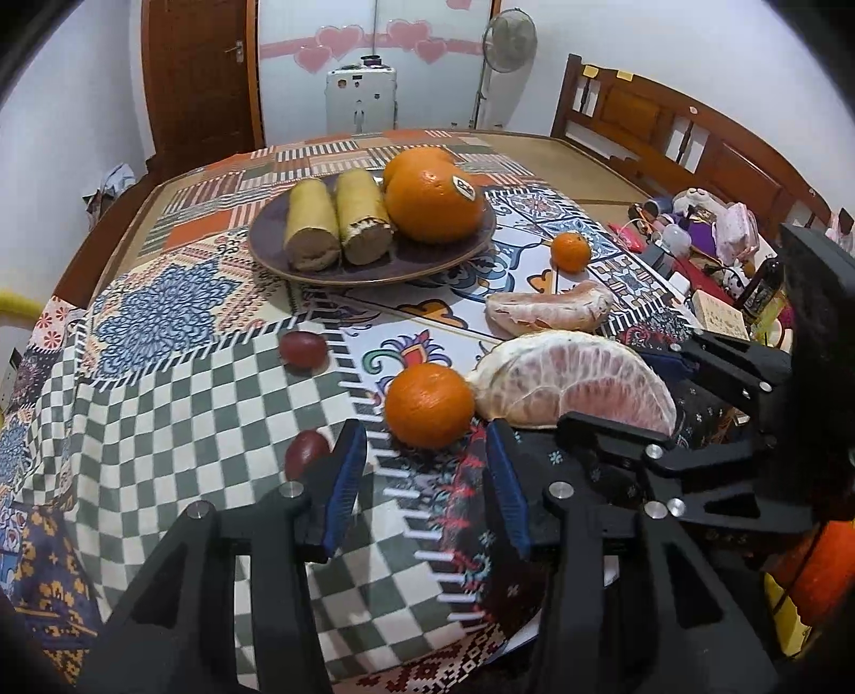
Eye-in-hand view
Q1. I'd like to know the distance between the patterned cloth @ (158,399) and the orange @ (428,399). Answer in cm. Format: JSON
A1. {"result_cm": 15.9}

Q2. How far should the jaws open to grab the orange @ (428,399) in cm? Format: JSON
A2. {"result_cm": 3.5}

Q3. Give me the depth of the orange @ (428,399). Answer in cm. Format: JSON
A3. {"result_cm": 12.3}

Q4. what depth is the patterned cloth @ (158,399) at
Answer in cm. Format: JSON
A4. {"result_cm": 14.2}

